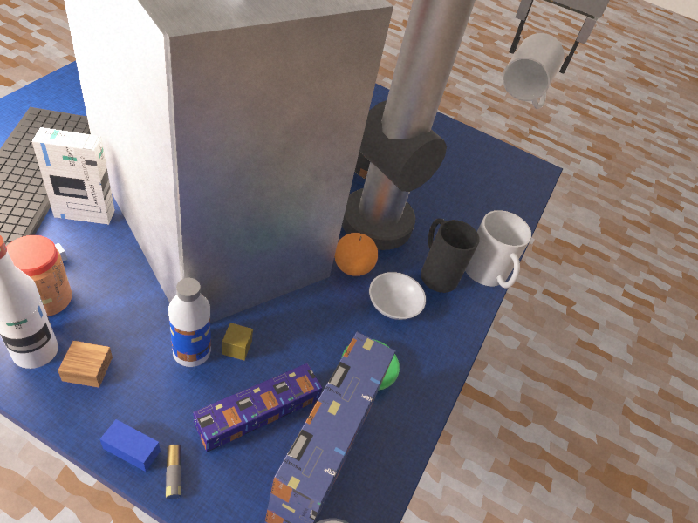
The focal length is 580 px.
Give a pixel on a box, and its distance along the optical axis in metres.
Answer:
(74, 175), 0.918 metres

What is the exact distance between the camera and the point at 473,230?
0.987 metres

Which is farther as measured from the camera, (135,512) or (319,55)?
(135,512)

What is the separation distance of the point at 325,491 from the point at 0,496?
3.875 feet

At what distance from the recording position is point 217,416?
0.772 m

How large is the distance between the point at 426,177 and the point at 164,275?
1.501ft

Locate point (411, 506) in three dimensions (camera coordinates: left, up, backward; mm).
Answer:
(-167, -656, -1550)

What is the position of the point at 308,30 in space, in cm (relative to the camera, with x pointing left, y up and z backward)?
(4.3, 24.4, -60.8)

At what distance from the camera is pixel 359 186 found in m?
1.181

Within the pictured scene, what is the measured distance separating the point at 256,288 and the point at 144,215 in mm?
202

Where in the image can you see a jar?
[43, 270]

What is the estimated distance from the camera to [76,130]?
1.117m

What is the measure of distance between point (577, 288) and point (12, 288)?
6.440ft

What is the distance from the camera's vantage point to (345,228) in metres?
1.079

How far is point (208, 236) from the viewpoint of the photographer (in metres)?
0.757

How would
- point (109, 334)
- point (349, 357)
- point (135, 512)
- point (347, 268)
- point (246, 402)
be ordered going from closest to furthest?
point (349, 357), point (246, 402), point (109, 334), point (347, 268), point (135, 512)

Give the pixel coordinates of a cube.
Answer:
[236, 341]

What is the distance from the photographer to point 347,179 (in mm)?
836

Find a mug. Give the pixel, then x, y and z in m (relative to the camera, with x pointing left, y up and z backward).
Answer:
[530, 72], at (-0.359, 0.375, -1.148)

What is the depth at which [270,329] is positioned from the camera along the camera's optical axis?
0.920 metres

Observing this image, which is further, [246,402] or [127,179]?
[127,179]
